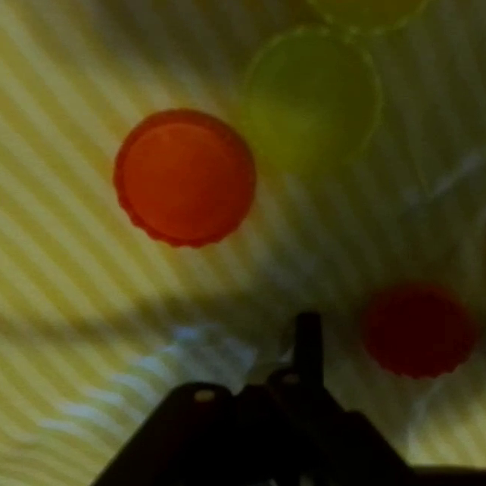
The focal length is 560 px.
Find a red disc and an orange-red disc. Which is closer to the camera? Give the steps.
Red disc: pixel (418, 322), depth: about 15.7 cm
Orange-red disc: pixel (185, 163), depth: about 12.8 cm
Depths: 12.8 < 15.7
Answer: orange-red disc
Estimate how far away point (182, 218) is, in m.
0.134
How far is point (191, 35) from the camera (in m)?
0.117
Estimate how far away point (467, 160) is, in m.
0.135
